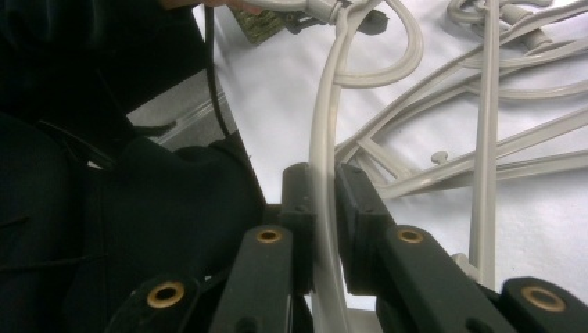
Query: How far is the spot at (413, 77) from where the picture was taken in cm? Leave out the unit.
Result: 27.5
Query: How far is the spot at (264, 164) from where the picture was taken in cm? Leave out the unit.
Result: 29.4
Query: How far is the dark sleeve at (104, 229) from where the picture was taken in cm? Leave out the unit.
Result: 34.2
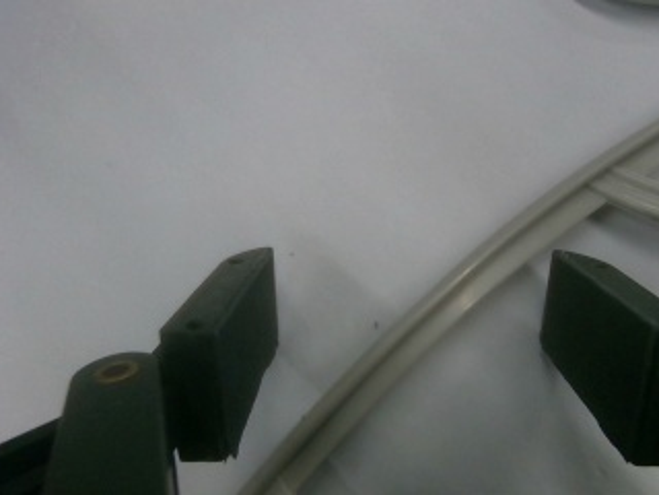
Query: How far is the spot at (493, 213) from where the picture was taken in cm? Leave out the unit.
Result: 11.3
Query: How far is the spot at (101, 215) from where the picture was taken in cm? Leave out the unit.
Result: 13.0
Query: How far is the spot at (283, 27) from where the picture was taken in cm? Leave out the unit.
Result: 13.7
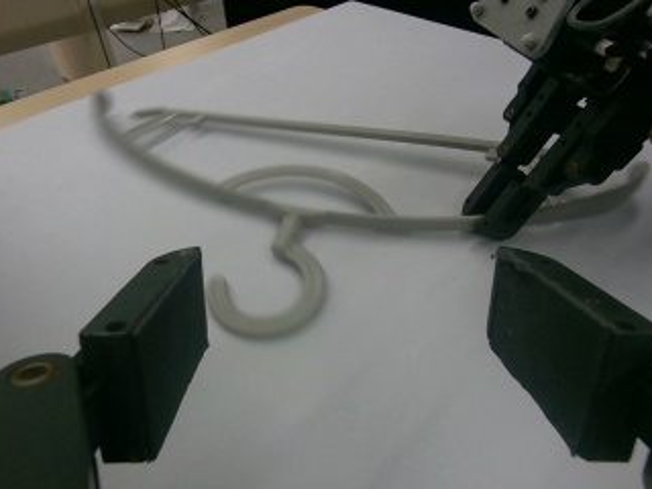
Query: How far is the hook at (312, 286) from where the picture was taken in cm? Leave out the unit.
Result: 24.9
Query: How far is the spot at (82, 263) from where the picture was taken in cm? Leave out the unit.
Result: 25.8
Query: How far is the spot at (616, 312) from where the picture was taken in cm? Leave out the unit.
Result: 7.3
